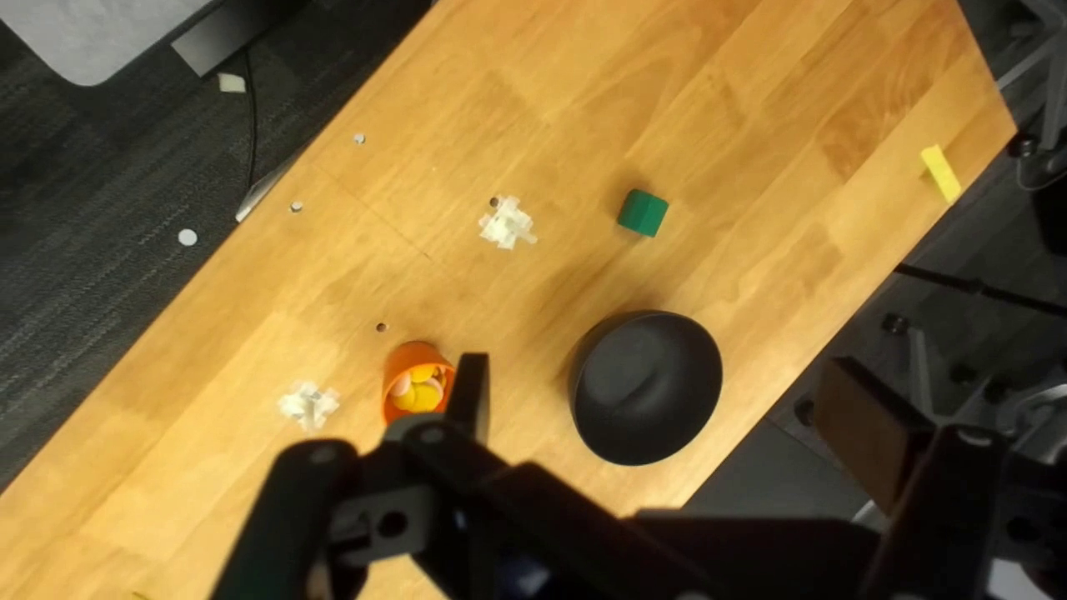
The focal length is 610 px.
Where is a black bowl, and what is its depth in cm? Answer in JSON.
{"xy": [646, 369], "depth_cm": 68.5}
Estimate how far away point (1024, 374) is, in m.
2.032
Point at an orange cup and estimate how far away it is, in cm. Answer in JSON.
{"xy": [413, 355], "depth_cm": 54.1}
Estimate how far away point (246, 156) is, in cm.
113.4
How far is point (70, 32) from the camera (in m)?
0.380
